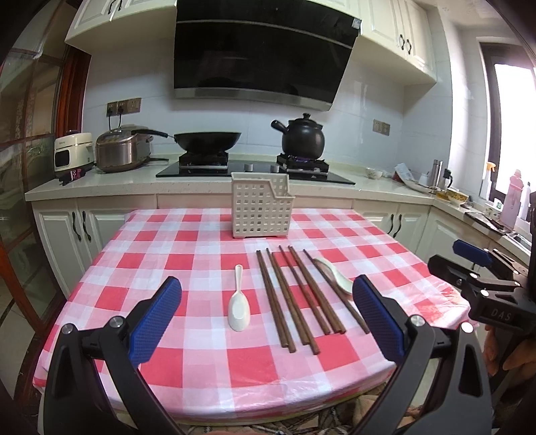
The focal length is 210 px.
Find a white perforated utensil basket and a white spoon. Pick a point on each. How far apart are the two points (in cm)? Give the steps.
White perforated utensil basket: pixel (263, 200), depth: about 47.3 cm
White spoon: pixel (239, 315), depth: about 26.4 cm
Offset in the image plane: about 18.0 cm
Depth offset = 47.3 - 26.4 = 20.9 cm
Straight-line distance = sqrt(offset in the image plane^2 + depth offset^2) = sqrt(18.0^2 + 20.9^2) = 27.6 cm
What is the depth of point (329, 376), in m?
0.19
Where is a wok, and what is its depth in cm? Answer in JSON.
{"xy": [211, 142], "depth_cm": 77.8}
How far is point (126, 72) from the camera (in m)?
0.81
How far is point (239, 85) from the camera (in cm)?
91.6
